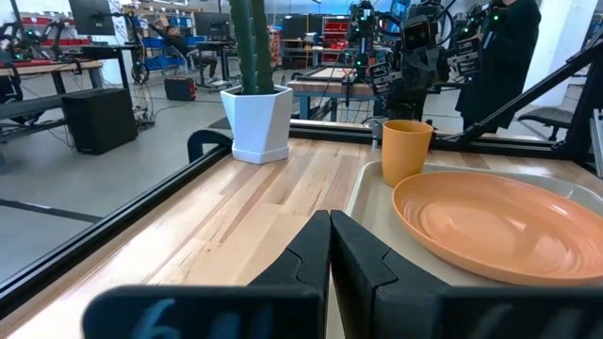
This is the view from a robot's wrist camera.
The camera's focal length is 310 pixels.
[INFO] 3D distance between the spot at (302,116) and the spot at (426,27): 143 cm
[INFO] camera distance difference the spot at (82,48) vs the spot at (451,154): 276 cm
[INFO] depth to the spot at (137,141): 358 cm
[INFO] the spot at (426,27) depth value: 52 cm
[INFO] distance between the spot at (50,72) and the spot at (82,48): 66 cm
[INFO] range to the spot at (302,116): 192 cm
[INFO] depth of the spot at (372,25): 62 cm
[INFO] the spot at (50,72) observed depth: 294 cm
